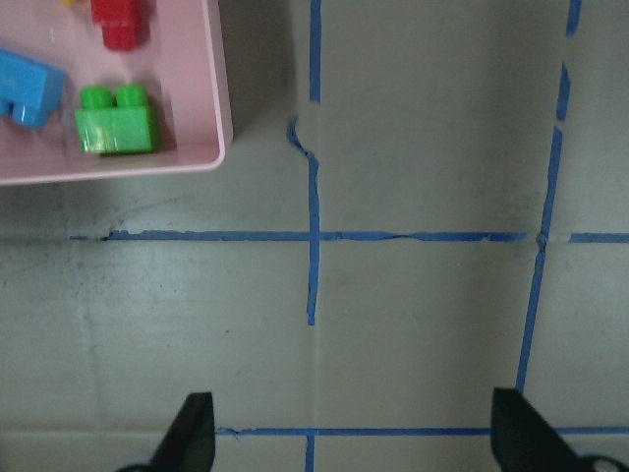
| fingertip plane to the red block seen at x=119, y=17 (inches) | 10 |
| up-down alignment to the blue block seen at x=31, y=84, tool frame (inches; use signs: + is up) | 7 |
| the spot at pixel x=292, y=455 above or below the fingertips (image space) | below |
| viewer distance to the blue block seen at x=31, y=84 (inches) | 15 |
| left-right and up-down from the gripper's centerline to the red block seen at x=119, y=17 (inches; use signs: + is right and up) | -7, 9 |
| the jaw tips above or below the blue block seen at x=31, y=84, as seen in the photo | below |
